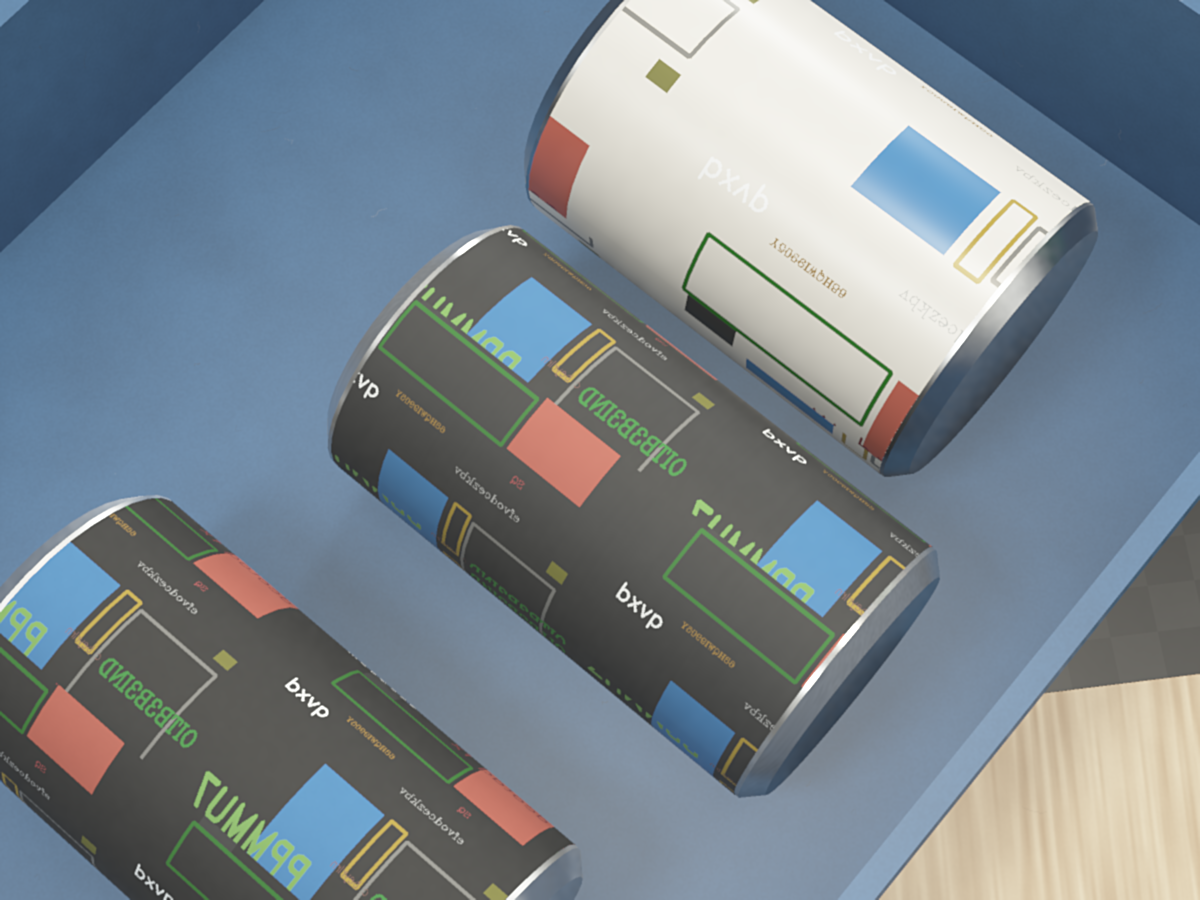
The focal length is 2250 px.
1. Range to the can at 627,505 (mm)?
~449 mm.
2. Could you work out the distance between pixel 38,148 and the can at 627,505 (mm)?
~174 mm.
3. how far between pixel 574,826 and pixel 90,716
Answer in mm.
~113 mm.
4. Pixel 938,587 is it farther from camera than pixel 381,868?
Yes.
